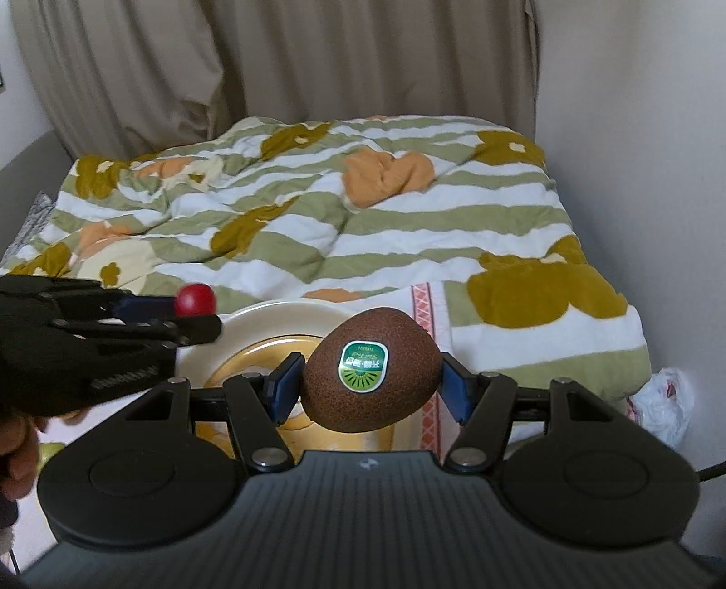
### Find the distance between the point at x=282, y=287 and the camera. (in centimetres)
Roughly 56.9 cm.

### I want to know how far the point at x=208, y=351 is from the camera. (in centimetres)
It's 25.9 cm away.

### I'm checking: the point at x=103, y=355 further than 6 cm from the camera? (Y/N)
Y

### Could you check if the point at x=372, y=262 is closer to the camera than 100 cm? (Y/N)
Y

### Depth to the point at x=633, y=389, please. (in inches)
Looks like 12.3 in.

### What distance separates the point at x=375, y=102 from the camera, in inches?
Estimated at 45.7 in.

